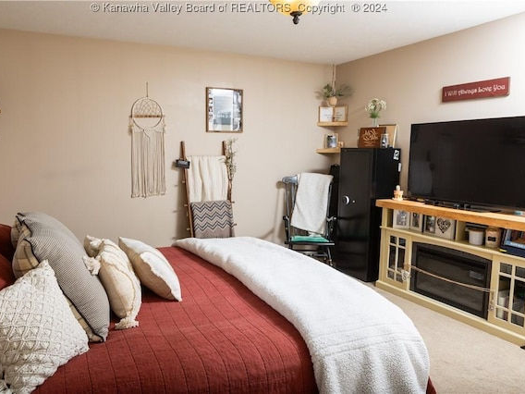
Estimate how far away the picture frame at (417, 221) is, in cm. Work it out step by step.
Endpoints: (416, 212), (416, 231)
Real size ≈ 17.2 cm
Apparent size = 231 − 212 = 19 px
Focal length ≈ 420 px
Depth = focal length × real size ÷ apparent size = 420 × 17.2 ÷ 19 = 380.2 cm
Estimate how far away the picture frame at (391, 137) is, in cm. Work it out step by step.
Endpoints: (389, 123), (389, 147)
Real size ≈ 24.9 cm
Apparent size = 147 − 123 = 24 px
Depth = focal length × real size ÷ apparent size = 420 × 24.9 ÷ 24 = 435.8 cm
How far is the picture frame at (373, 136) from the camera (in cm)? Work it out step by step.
Endpoints: (358, 133), (385, 133)
Real size ≈ 29.2 cm
Apparent size = 385 − 358 = 27 px
Depth = focal length × real size ÷ apparent size = 420 × 29.2 ÷ 27 = 454.2 cm
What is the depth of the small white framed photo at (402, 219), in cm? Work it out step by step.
Endpoints: (401, 210), (401, 228)
Real size ≈ 17.5 cm
Apparent size = 228 − 210 = 18 px
Depth = focal length × real size ÷ apparent size = 420 × 17.5 ÷ 18 = 408.3 cm
